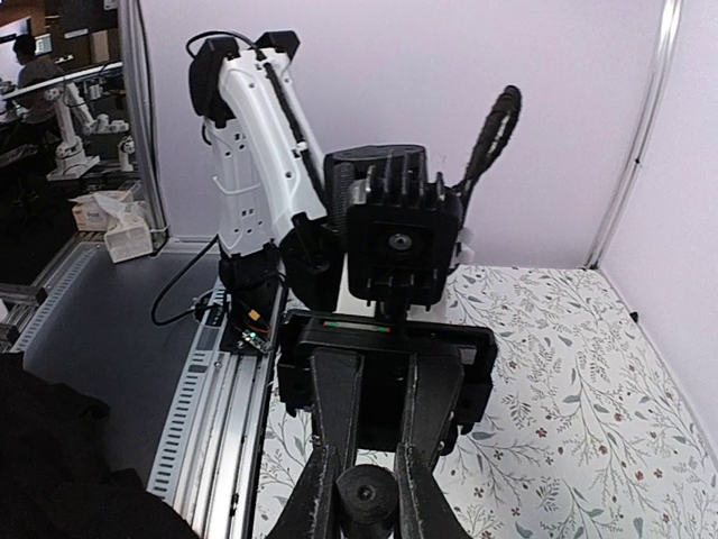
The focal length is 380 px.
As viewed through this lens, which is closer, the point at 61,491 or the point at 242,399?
the point at 61,491

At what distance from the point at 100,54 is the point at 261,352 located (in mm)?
4272

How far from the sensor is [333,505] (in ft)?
0.222

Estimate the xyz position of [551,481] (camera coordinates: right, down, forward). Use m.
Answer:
(0.249, 0.279, 0.402)

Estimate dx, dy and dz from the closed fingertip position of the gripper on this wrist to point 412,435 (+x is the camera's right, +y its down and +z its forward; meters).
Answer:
(0.017, 0.006, 0.031)

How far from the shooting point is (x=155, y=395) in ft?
1.538

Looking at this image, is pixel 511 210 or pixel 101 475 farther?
pixel 511 210

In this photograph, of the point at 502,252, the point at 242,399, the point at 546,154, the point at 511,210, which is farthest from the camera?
the point at 502,252

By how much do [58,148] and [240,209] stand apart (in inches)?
40.36

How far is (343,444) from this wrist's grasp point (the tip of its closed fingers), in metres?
0.028

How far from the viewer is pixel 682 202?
548 mm

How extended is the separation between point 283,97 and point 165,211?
56.8 cm

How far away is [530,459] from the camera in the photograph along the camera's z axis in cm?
43.0

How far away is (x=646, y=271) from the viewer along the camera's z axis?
2.146 ft

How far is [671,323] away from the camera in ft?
1.875

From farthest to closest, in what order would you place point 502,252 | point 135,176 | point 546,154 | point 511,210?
point 135,176, point 502,252, point 511,210, point 546,154

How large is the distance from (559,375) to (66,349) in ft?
2.690

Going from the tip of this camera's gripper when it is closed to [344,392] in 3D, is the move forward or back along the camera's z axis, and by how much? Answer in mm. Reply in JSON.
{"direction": "forward", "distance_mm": 43}

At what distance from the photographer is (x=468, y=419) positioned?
6.82 inches

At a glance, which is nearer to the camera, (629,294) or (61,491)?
(61,491)

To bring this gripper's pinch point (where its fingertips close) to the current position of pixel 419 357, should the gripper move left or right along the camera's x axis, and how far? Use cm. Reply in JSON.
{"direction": "right", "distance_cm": 2.2}

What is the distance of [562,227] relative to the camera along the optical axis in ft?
2.601

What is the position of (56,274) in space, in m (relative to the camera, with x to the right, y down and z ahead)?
(-0.664, 0.016, 0.651)

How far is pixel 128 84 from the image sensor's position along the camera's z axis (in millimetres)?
557

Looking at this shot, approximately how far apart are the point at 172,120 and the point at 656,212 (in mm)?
987

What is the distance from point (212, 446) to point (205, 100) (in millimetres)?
404

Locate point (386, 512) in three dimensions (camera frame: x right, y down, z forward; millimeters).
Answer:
(5, 49, 65)
